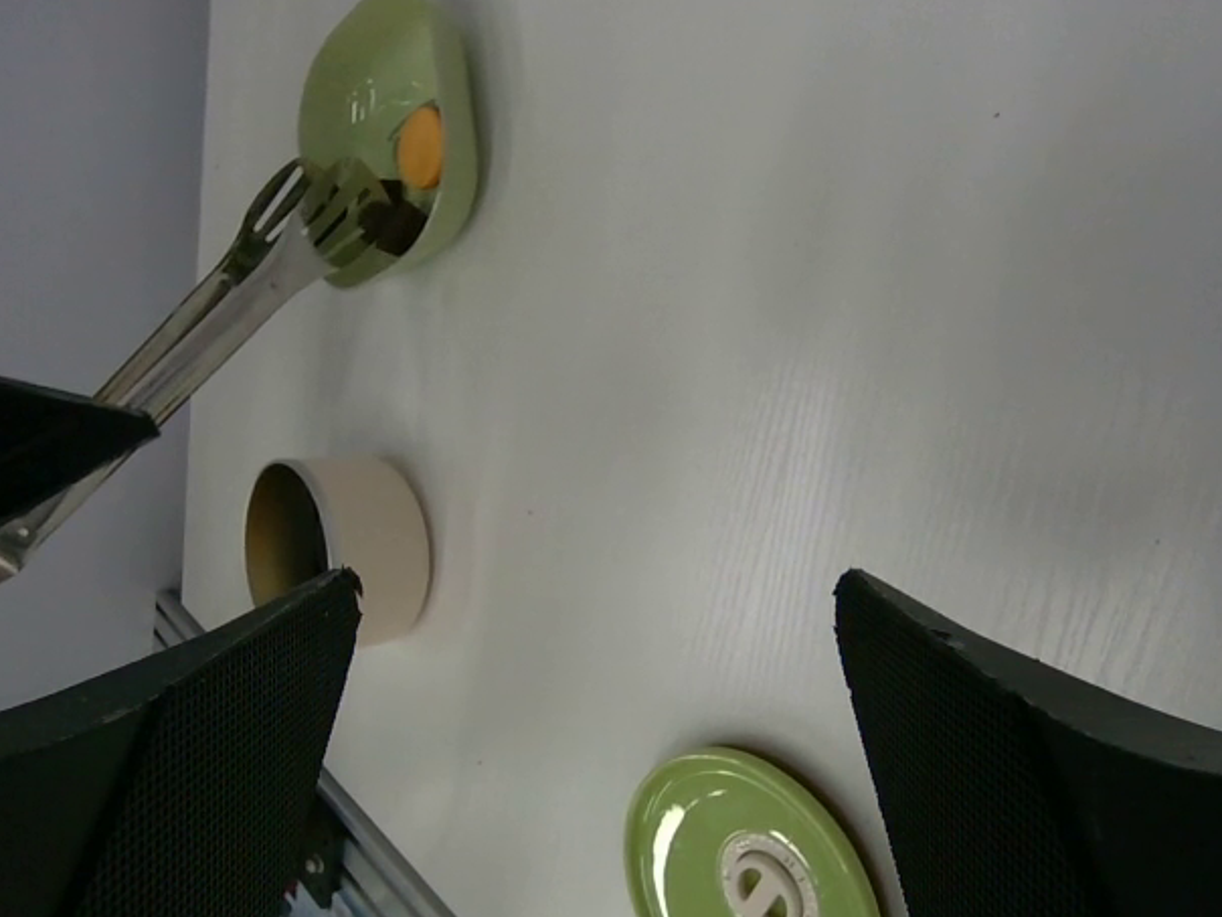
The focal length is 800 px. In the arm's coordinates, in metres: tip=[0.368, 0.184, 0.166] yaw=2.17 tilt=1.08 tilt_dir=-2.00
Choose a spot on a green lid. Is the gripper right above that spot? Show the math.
Green lid: at (739, 863)
Spot straight below the gripper: (913, 532)
Error right in the picture ≈ -0.064 m
Error up in the picture ≈ -0.131 m
Picture right, in the arm's axes = (cos(yaw), sin(yaw)) = (cos(2.17), sin(2.17)) = (-0.564, 0.826)
Picture up, in the arm's axes = (-sin(yaw), cos(yaw)) = (-0.826, -0.564)
Move = error right * picture right + error up * picture up = -0.064 * (-0.564, 0.826) + (-0.131) * (-0.826, -0.564) = (0.144, 0.021) m
Target = tip + move = (0.368, 0.184) + (0.144, 0.021) = (0.512, 0.205) m
Length of the move = sqrt(0.144^2 + 0.021^2) = 0.146 m
Lined up (within 0.02 m)? 0.146 >= 0.02, so no
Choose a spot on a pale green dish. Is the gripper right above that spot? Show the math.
Pale green dish: at (393, 57)
Spot straight below the gripper: (913, 532)
Error right in the picture ≈ -0.291 m
Error up in the picture ≈ 0.247 m
Picture right, in the arm's axes = (cos(yaw), sin(yaw)) = (cos(2.17), sin(2.17)) = (-0.564, 0.826)
Picture up, in the arm's axes = (-sin(yaw), cos(yaw)) = (-0.826, -0.564)
Move = error right * picture right + error up * picture up = -0.291 * (-0.564, 0.826) + 0.247 * (-0.826, -0.564) = (-0.040, -0.380) m
Target = tip + move = (0.368, 0.184) + (-0.040, -0.380) = (0.328, -0.196) m
Length of the move = sqrt((-0.040)^2 + (-0.380)^2) = 0.382 m
Lined up (within 0.02 m)? 0.382 >= 0.02, so no
